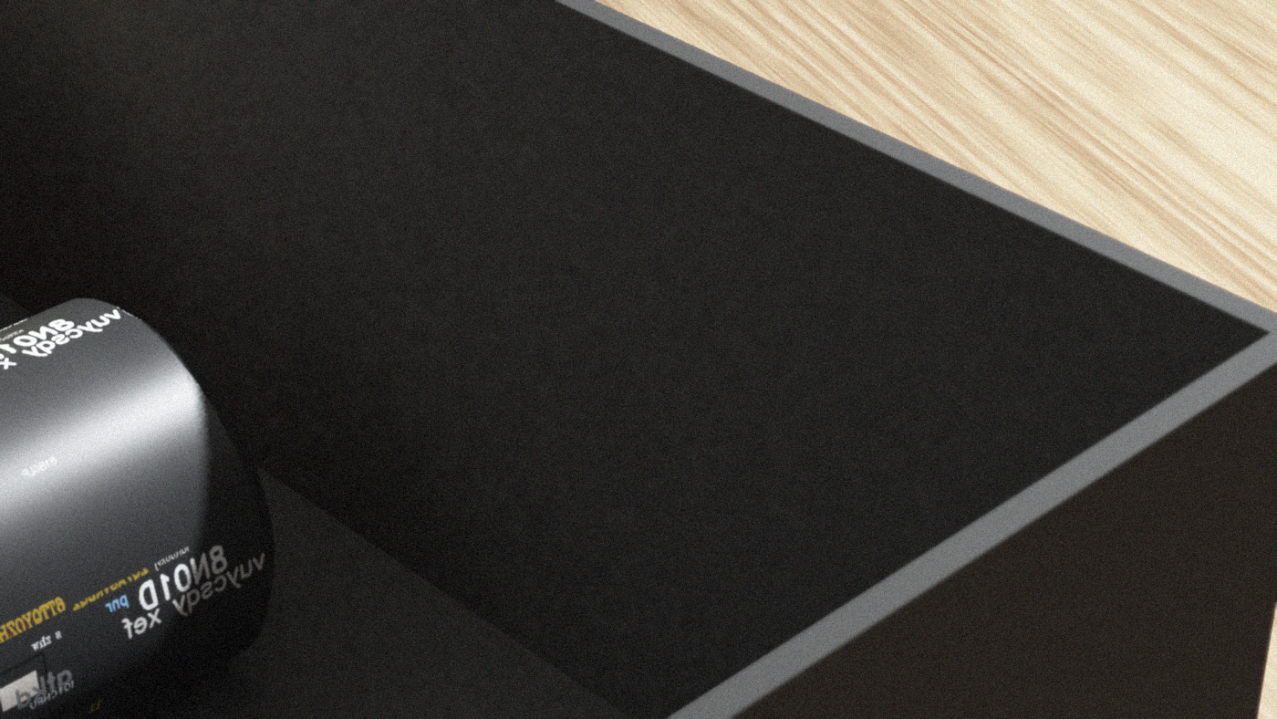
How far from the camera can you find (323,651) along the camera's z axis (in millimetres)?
630

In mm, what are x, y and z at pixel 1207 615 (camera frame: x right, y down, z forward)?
(92, 41, 446)

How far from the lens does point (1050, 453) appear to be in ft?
1.578

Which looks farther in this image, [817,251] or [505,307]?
[505,307]

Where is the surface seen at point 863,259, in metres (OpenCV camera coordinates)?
(0.040, -0.018, 0.497)

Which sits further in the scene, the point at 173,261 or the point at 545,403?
the point at 173,261

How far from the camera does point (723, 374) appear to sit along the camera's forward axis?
540 millimetres

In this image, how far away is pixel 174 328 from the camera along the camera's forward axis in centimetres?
69.5

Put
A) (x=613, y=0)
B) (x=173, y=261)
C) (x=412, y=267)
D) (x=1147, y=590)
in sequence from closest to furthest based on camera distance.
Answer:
(x=1147, y=590)
(x=412, y=267)
(x=173, y=261)
(x=613, y=0)

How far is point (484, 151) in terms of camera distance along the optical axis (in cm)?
56.9

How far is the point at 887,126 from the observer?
84.9 cm

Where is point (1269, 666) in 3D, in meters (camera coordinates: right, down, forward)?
(0.144, 0.070, 0.632)

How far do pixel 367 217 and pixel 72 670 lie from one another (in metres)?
0.121

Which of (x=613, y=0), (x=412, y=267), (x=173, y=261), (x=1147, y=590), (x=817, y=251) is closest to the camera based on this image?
(x=1147, y=590)

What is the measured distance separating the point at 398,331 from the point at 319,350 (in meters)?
0.035

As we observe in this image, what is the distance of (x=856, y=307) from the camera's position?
1.652ft

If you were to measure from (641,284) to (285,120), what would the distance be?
0.114 metres

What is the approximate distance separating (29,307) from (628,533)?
0.239 m

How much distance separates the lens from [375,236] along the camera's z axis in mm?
612

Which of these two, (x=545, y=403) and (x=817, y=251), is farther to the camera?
(x=545, y=403)

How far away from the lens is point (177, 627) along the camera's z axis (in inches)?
22.57

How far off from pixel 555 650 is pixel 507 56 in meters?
0.145

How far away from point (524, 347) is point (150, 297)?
150mm
